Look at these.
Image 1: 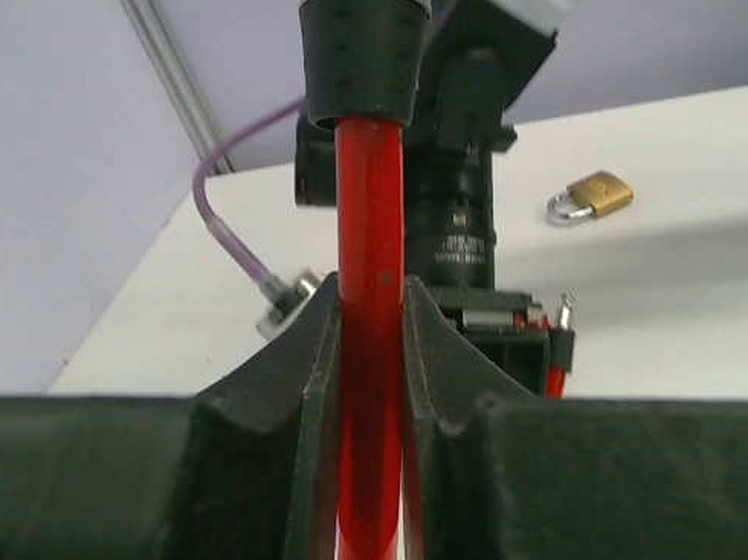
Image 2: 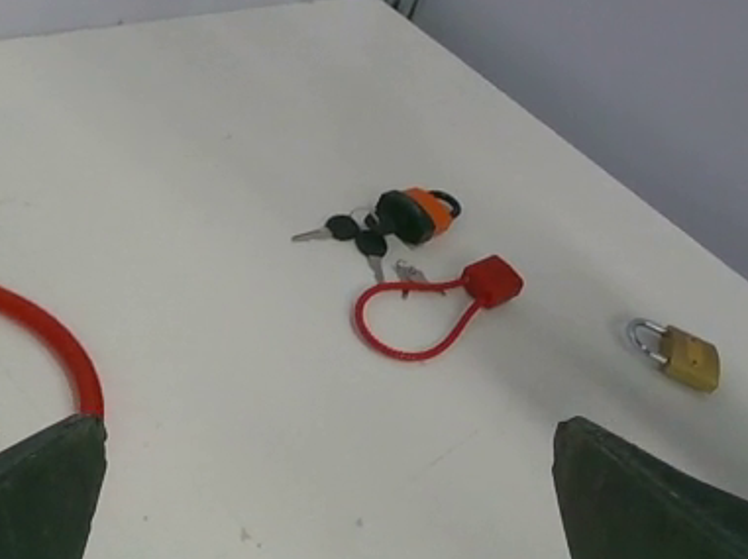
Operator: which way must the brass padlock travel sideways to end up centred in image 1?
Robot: left
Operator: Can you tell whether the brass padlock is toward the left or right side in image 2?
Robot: right
